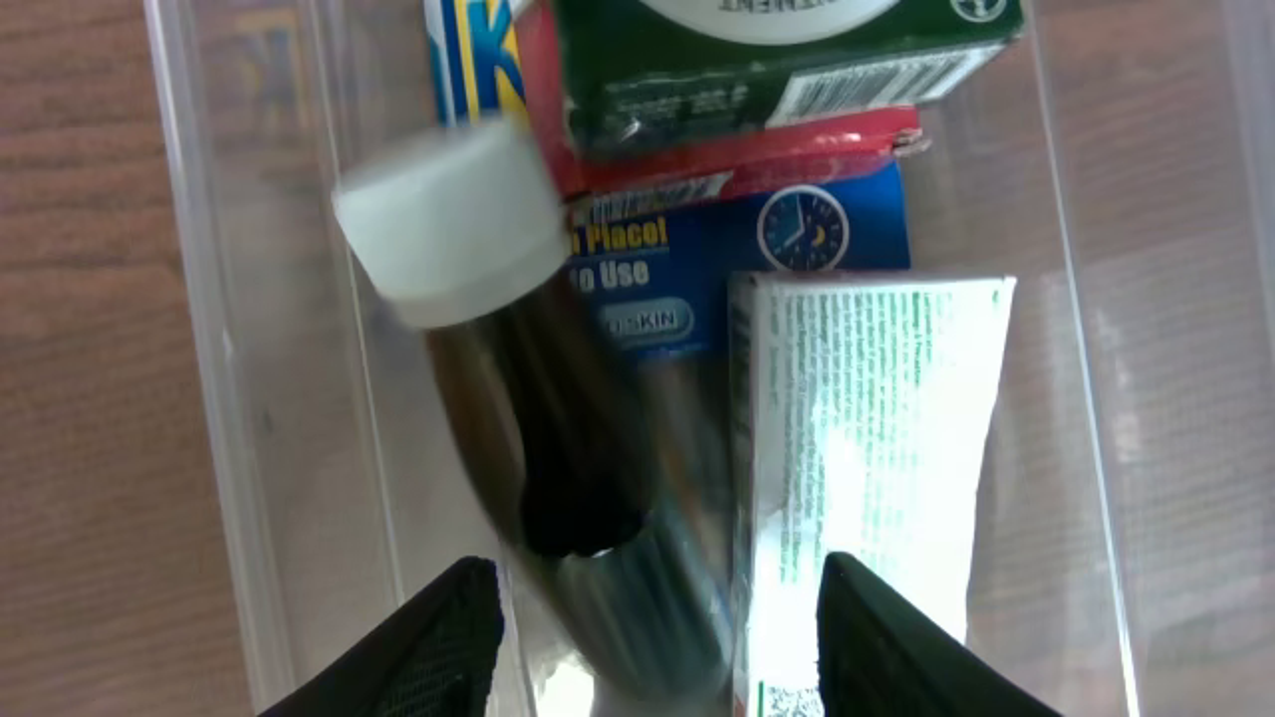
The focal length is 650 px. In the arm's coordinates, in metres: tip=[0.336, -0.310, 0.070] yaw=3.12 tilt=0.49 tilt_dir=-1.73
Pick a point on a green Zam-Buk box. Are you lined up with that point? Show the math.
Green Zam-Buk box: pixel (688, 70)
Going straight down, the gripper lands at: (618, 491)
Offset right in the picture ≈ 0.005 m
Offset up in the picture ≈ 0.072 m
Picture right, in the arm's axes = (cos(yaw), sin(yaw)) = (cos(3.12), sin(3.12)) = (-1.000, 0.022)
Picture up, in the arm's axes = (-sin(yaw), cos(yaw)) = (-0.022, -1.000)
Move = offset right * picture right + offset up * picture up = 0.005 * (-1.000, 0.022) + 0.072 * (-0.022, -1.000) = (-0.007, -0.072) m
New position = tip + move = (0.336, -0.310) + (-0.007, -0.072) = (0.329, -0.382) m
Length of the move = sqrt((-0.007)^2 + (-0.072)^2) = 0.072 m
Lined up (within 0.02 m)? 0.072 >= 0.02, so no
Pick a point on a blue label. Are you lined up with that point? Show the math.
Blue label: pixel (652, 265)
Going straight down, the gripper lands at: (618, 491)
Offset right in the picture ≈ 0.006 m
Offset up in the picture ≈ 0.055 m
Picture right, in the arm's axes = (cos(yaw), sin(yaw)) = (cos(3.12), sin(3.12)) = (-1.000, 0.022)
Picture up, in the arm's axes = (-sin(yaw), cos(yaw)) = (-0.022, -1.000)
Move = offset right * picture right + offset up * picture up = 0.006 * (-1.000, 0.022) + 0.055 * (-0.022, -1.000) = (-0.007, -0.055) m
New position = tip + move = (0.336, -0.310) + (-0.007, -0.055) = (0.329, -0.365) m
Length of the move = sqrt((-0.007)^2 + (-0.055)^2) = 0.055 m
Lined up (within 0.02 m)? 0.055 >= 0.02, so no
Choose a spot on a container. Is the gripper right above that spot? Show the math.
Container: pixel (1090, 182)
Going straight down, the gripper lands at: (618, 491)
Offset right in the picture ≈ 0.132 m
Offset up in the picture ≈ 0.087 m
Picture right, in the arm's axes = (cos(yaw), sin(yaw)) = (cos(3.12), sin(3.12)) = (-1.000, 0.022)
Picture up, in the arm's axes = (-sin(yaw), cos(yaw)) = (-0.022, -1.000)
Move = offset right * picture right + offset up * picture up = 0.132 * (-1.000, 0.022) + 0.087 * (-0.022, -1.000) = (-0.134, -0.084) m
New position = tip + move = (0.336, -0.310) + (-0.134, -0.084) = (0.202, -0.394) m
Length of the move = sqrt((-0.134)^2 + (-0.084)^2) = 0.158 m
Lined up (within 0.02 m)? 0.158 >= 0.02, so no
